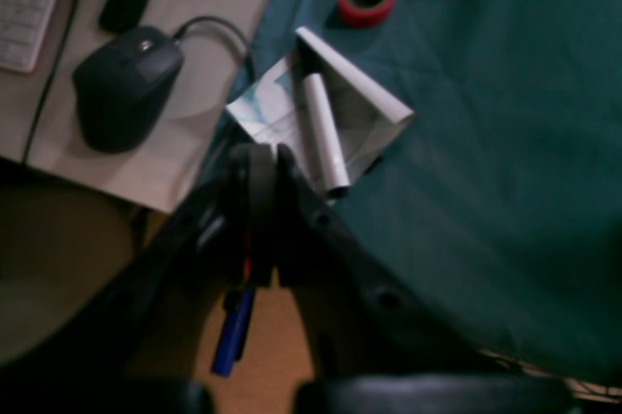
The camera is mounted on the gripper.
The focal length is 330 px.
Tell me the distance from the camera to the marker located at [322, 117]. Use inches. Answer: About 10.3 inches
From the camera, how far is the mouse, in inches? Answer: About 10.5 inches
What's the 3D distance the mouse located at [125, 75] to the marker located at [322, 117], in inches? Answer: About 6.3 inches
